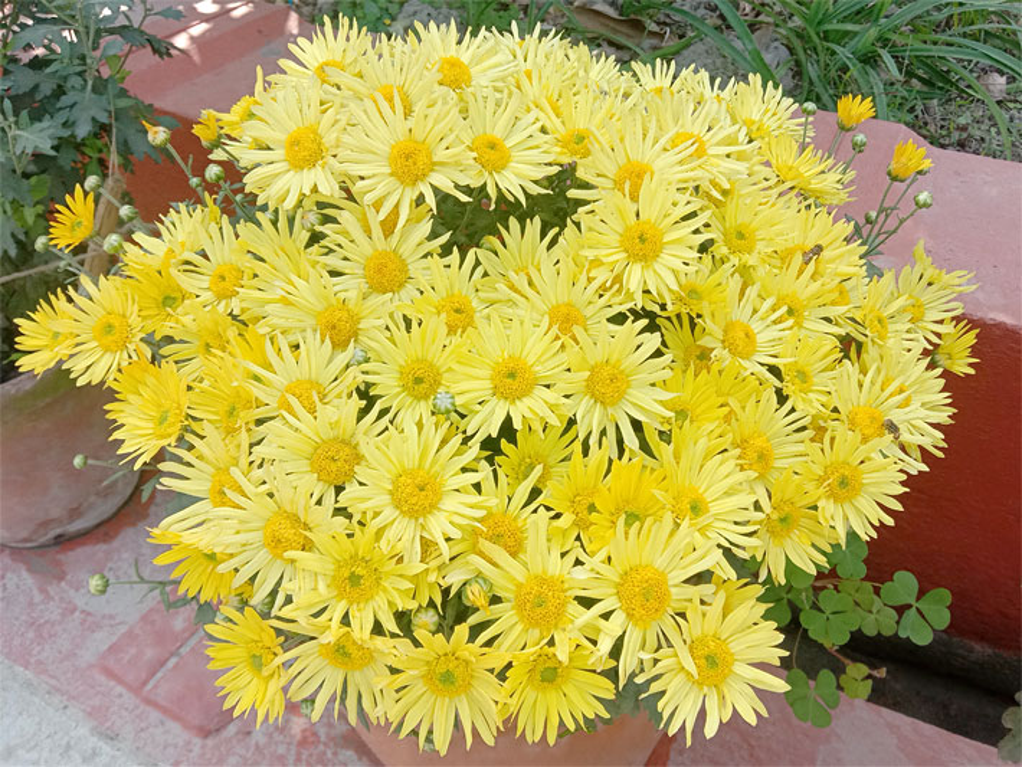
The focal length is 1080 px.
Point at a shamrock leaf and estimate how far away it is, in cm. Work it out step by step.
Position in the image: (831, 619)
Edge pixels: (809, 632), (854, 605)
Apparent span = sqrt((854 - 809)^2 + (632 - 605)^2) = 52 px
Physical span ≈ 2.3 cm
Depth = focal length * physical span / apparent span = 1080 * 2.3 / 52 = 47.8 cm
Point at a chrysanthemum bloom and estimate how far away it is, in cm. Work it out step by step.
Position in the image: (445, 688)
Edge pixels: (419, 747), (467, 625)
Apparent span = sqrt((467 - 419)^2 + (747 - 625)^2) = 131 px
Physical span ≈ 3.8 cm
Depth = focal length * physical span / apparent span = 1080 * 3.8 / 131 = 31.3 cm
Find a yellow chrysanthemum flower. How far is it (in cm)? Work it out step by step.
Position in the image: (716, 666)
Edge pixels: (665, 728), (762, 605)
Apparent span = sqrt((762 - 665)^2 + (728 - 605)^2) = 157 px
Physical span ≈ 4.5 cm
Depth = focal length * physical span / apparent span = 1080 * 4.5 / 157 = 31.0 cm
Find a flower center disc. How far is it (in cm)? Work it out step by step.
Position in the image: (644, 595)
Edge pixels: (644, 564), (644, 628)
Apparent span = 628 - 564 = 64 px
Physical span ≈ 1.8 cm
Depth = focal length * physical span / apparent span = 1080 * 1.8 / 64 = 30.4 cm
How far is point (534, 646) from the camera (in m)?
0.302
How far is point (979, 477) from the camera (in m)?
0.569
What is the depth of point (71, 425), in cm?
60.8
